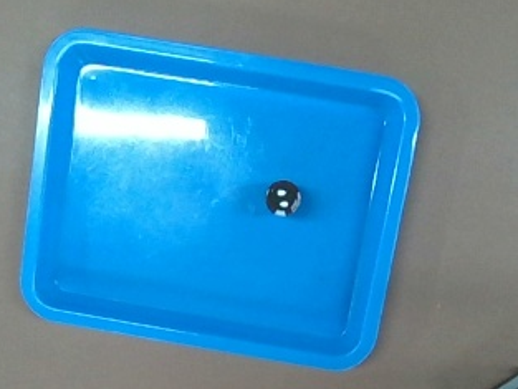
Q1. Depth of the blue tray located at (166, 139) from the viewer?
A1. 59.5cm

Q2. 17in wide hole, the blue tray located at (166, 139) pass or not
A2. Yes

